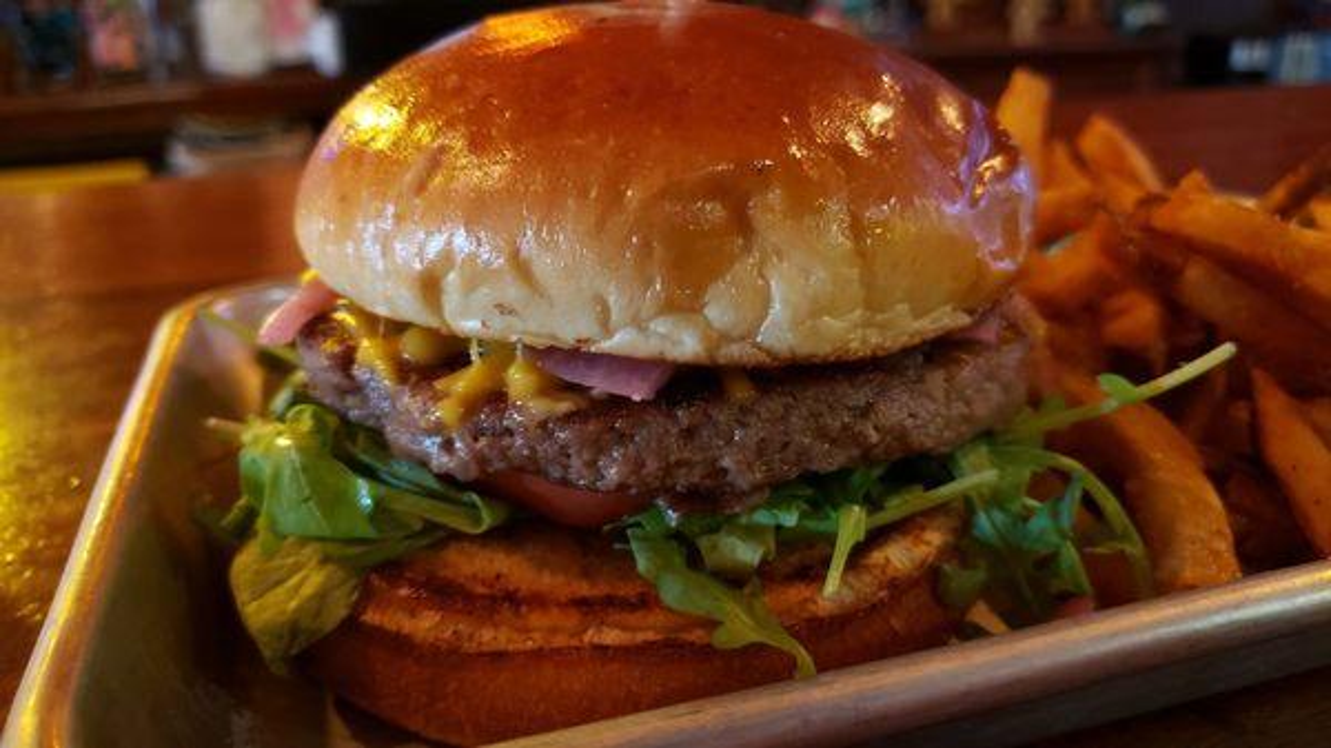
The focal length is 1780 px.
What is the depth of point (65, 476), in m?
0.341
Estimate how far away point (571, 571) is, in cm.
28.1
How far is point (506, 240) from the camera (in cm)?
26.5
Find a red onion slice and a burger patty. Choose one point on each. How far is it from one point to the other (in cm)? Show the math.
Red onion slice: at (606, 371), depth ≈ 27.2 cm
Burger patty: at (691, 418), depth ≈ 27.1 cm
Gap across the image ≈ 1.5 cm
Depth gap = 27.2 - 27.1 = 0.1 cm
Distance = √(gap across the image² + depth gap²) = √(1.5² + 0.1²) = 1.5 cm
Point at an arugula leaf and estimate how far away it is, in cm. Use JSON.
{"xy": [340, 493], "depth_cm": 29.0}
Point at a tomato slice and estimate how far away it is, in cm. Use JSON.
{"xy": [562, 500], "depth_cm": 28.6}
